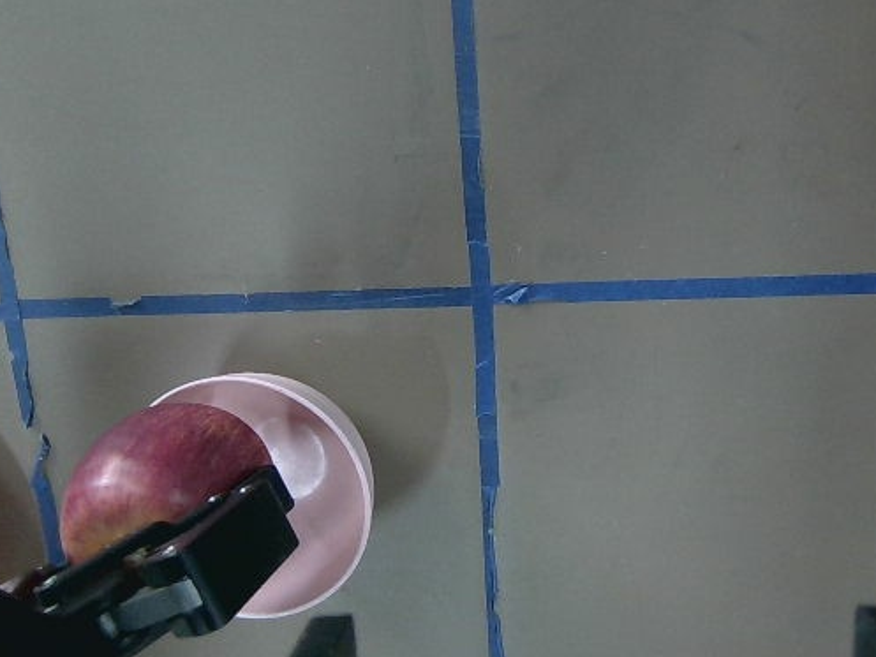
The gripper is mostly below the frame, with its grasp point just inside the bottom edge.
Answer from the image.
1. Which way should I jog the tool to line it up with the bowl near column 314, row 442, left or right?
left
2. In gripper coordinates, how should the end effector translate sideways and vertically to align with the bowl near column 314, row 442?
left 0.130 m; down 0.024 m
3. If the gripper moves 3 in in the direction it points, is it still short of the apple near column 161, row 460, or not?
yes
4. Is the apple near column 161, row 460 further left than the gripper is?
yes
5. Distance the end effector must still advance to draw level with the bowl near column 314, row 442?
~0.258 m
